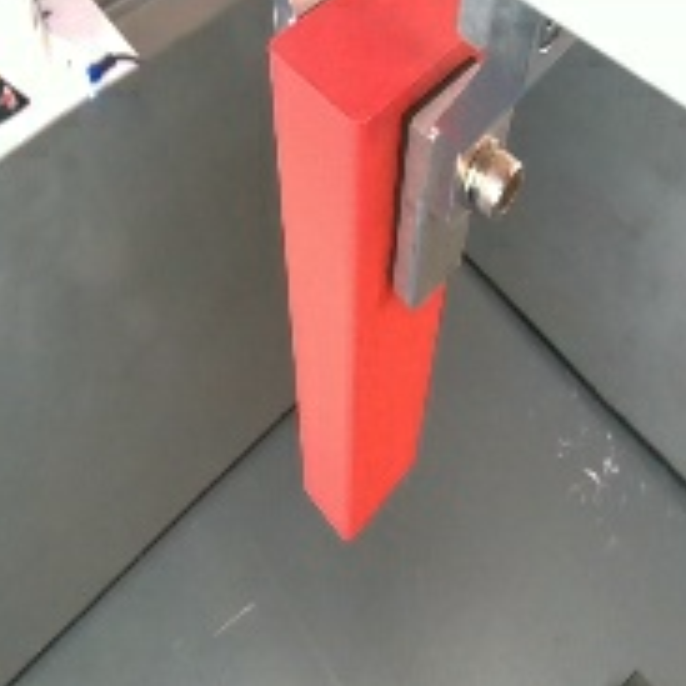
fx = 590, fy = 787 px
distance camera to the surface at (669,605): 38.2 cm
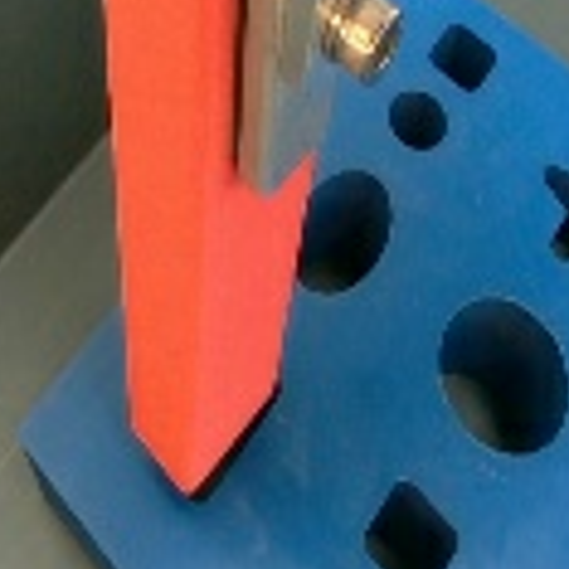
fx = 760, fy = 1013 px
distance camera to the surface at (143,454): 24.5 cm
